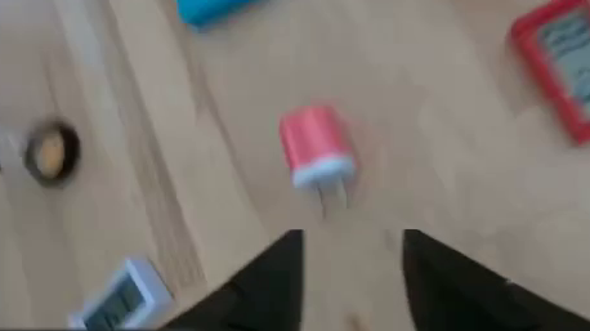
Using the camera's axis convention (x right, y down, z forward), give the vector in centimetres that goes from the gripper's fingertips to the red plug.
(-0.9, -3.0, 8.4)
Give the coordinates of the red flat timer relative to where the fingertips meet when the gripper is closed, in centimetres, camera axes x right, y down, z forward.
(10.5, -7.2, 6.5)
